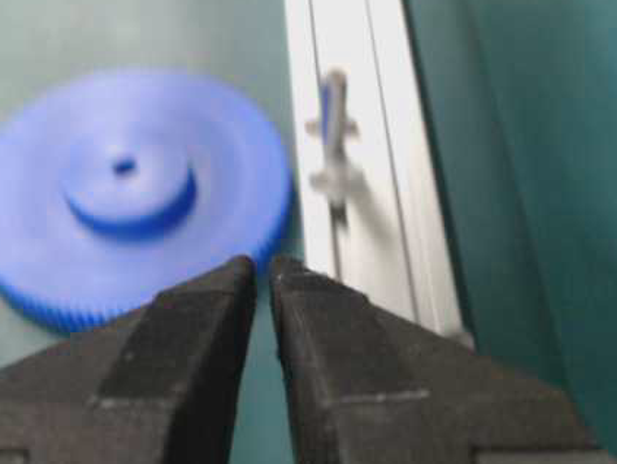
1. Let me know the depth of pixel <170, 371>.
9.7 cm
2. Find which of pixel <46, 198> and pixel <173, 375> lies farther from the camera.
pixel <46, 198>
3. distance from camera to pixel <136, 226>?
39.3 cm
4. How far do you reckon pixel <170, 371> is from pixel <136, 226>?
30.2 cm
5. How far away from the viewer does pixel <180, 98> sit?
44.7 cm
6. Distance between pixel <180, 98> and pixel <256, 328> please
12.5 cm
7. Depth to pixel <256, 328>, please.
38.6 cm
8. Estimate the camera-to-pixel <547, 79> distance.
46.5 cm
